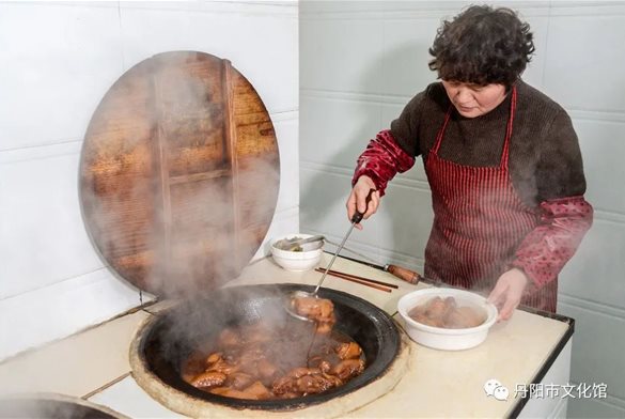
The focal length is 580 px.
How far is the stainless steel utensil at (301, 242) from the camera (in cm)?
200.4
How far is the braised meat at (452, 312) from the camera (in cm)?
152.0
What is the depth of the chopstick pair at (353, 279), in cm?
185.1
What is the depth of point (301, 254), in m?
1.92
